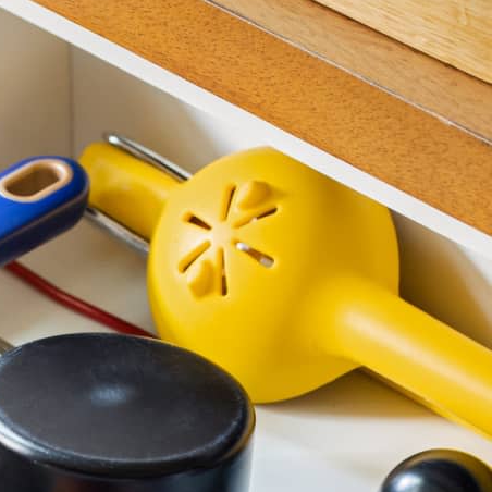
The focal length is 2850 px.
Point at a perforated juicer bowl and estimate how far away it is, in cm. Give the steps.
Pixel: (263, 268)
Opposite edges: (205, 355), (324, 176)
Size in the image = √((324 - 205)² + (355 - 176)²) = 215 px
Real size ≈ 7.2 cm
Distance = focal length · real size / size in the image = 2850 · 7.2 / 215 = 95.4 cm
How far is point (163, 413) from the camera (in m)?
0.877
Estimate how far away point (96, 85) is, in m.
1.082
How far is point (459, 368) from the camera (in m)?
0.927
